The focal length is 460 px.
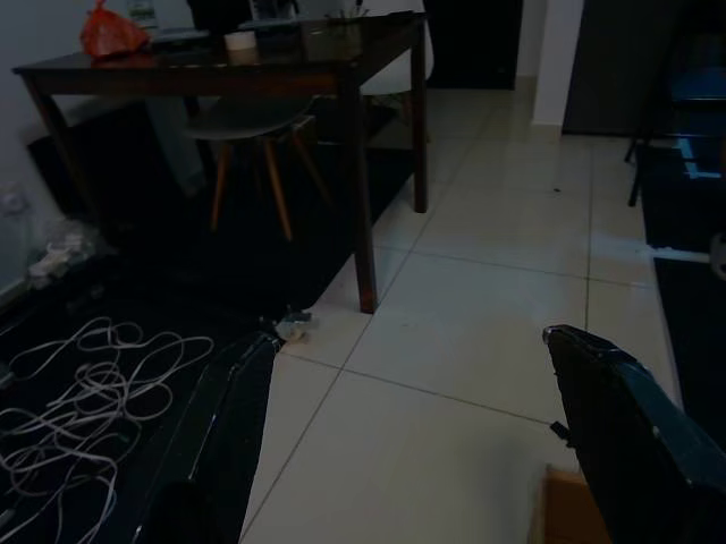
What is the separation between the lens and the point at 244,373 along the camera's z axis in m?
0.09

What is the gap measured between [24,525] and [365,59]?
1125mm

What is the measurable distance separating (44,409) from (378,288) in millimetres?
880

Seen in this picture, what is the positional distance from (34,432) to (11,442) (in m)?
0.04

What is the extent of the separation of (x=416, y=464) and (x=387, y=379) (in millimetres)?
223

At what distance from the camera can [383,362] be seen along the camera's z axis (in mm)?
1128

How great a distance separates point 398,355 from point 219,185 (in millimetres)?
879

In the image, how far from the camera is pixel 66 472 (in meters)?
0.94

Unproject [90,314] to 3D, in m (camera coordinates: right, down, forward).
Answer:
(-0.804, 0.112, 1.326)

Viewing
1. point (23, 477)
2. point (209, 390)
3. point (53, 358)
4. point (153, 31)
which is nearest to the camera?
point (209, 390)

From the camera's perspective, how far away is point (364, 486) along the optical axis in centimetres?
88.8

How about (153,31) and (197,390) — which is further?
(153,31)

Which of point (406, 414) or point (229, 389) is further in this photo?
point (406, 414)

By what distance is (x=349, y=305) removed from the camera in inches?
51.21

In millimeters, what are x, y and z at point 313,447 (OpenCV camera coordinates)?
(-112, 359, 963)

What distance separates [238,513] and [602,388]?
70 mm

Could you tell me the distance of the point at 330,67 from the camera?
913 millimetres

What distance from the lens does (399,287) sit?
1.34 meters

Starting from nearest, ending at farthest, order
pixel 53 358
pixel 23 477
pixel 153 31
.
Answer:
pixel 23 477
pixel 53 358
pixel 153 31

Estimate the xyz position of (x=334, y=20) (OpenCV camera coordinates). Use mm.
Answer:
(-97, -747, 1335)

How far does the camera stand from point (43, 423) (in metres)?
1.04

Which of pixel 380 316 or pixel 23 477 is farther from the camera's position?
pixel 380 316

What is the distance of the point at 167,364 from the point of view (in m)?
1.16
